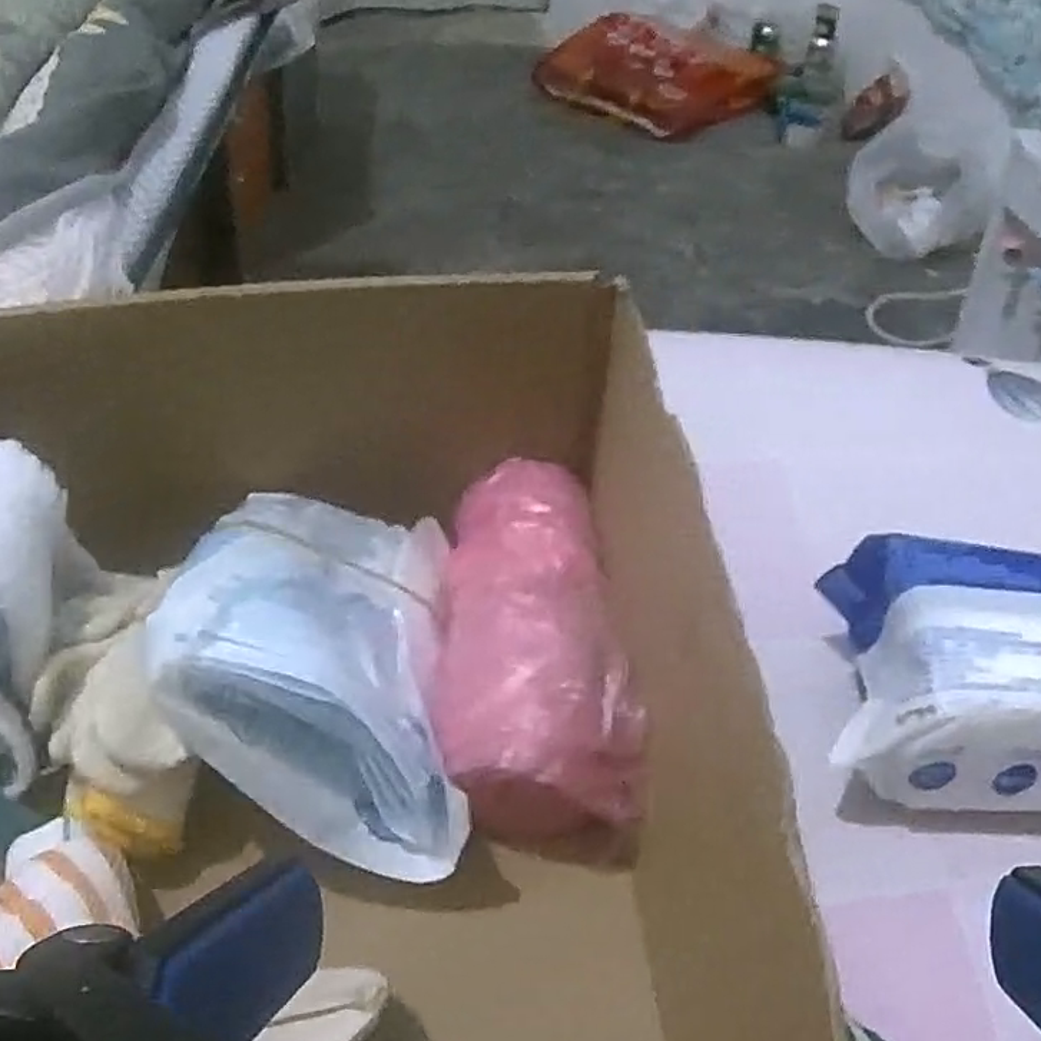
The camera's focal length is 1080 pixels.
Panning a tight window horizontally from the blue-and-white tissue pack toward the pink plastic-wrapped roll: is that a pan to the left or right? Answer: left
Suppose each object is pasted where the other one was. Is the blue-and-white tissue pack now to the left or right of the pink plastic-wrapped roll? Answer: left
